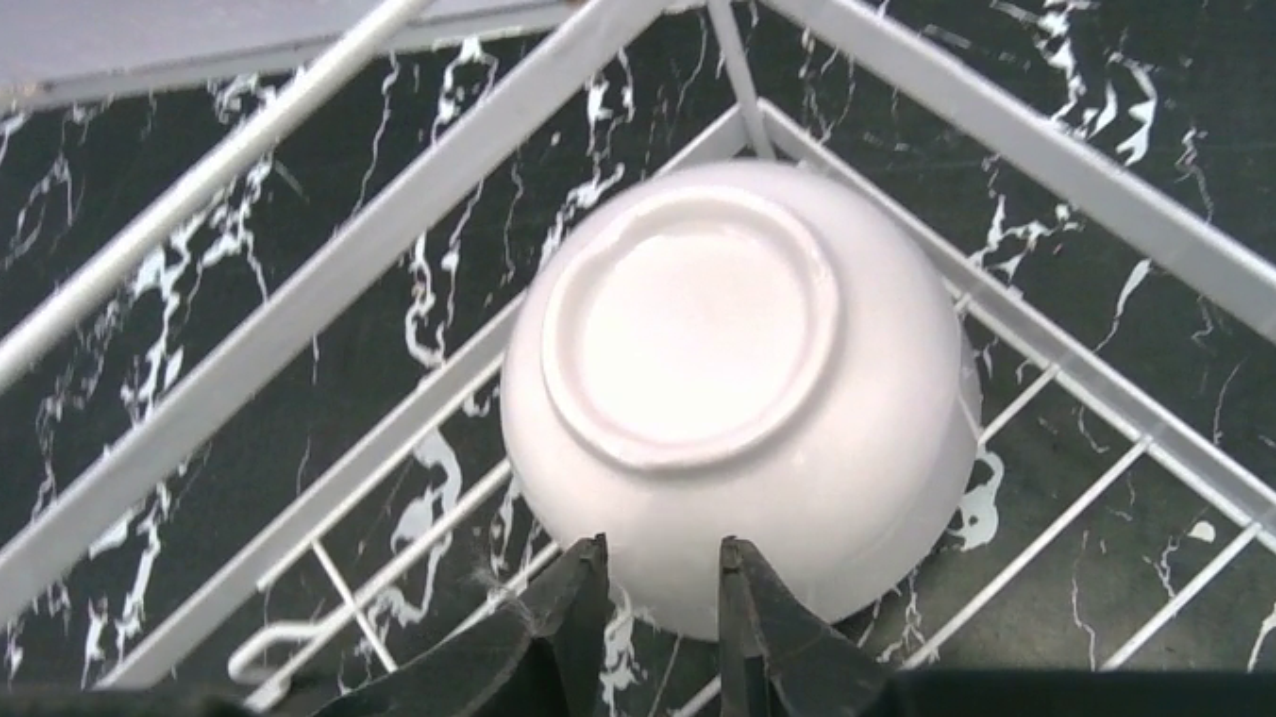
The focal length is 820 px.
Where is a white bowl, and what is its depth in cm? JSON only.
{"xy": [729, 378], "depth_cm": 15.0}
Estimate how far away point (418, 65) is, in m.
0.334
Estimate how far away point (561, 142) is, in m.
0.302
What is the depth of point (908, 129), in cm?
26.6
